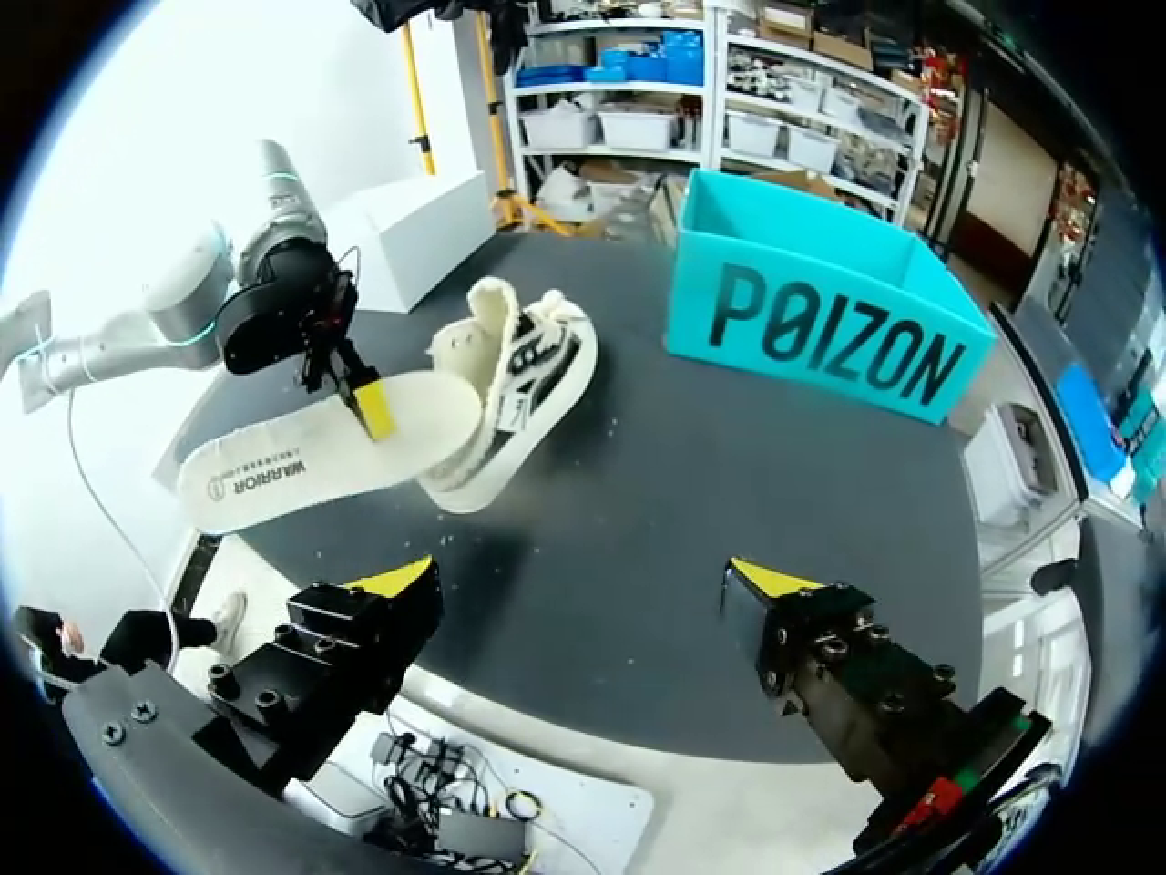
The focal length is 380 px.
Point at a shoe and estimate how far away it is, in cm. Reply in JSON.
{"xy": [529, 360], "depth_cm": 32.6}
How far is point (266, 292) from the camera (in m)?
0.189
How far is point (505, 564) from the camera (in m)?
0.294
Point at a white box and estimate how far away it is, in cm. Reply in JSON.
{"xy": [414, 228], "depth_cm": 48.0}
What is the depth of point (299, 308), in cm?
21.1
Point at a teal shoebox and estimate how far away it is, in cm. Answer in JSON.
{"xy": [795, 287], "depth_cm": 31.1}
